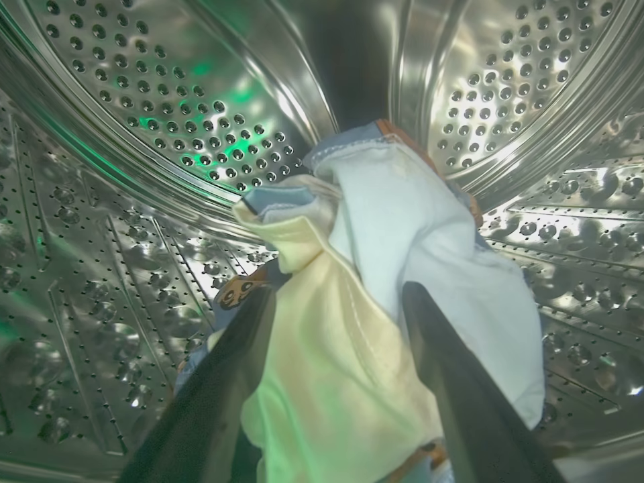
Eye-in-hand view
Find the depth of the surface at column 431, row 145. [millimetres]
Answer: Around 266 millimetres.
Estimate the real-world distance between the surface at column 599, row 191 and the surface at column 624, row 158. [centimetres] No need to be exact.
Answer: Around 3 centimetres.
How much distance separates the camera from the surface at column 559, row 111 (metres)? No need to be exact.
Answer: Around 0.24 metres.
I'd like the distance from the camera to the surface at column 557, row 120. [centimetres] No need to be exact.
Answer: Around 24 centimetres.
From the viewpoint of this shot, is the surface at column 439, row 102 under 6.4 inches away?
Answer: No.
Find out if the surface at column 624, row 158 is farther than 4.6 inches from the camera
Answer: Yes.
